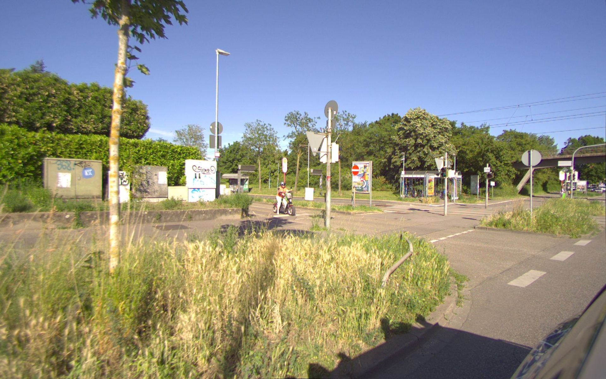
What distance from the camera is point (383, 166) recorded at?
46.1 metres

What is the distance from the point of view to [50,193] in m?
8.67

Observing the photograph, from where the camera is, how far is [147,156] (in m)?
11.3

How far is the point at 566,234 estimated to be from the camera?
10476 mm

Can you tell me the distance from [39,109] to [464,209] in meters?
23.4

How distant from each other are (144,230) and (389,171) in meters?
39.3

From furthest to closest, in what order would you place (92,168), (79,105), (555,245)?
(79,105)
(92,168)
(555,245)

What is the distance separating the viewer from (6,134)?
872 cm

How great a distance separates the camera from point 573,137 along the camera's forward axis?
6706 cm

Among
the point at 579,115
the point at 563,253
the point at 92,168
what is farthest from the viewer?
the point at 579,115

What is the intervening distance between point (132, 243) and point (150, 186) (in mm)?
4886

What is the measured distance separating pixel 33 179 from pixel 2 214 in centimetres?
918

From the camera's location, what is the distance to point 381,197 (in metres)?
31.8

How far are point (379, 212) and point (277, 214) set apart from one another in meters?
6.14

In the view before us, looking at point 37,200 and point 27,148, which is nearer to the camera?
point 37,200

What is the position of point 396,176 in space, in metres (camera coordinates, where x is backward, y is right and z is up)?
(-39.40, 12.23, 1.12)

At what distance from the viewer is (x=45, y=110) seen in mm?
10243

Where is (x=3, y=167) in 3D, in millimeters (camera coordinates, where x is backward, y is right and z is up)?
(-8561, -8072, 477)

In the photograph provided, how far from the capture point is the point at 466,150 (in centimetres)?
4405

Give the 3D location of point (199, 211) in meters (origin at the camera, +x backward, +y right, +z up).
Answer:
(-10.45, -3.31, -0.83)

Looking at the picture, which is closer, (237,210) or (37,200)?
(37,200)

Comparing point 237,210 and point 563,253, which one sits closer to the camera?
point 563,253

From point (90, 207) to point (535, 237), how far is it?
42.9 ft
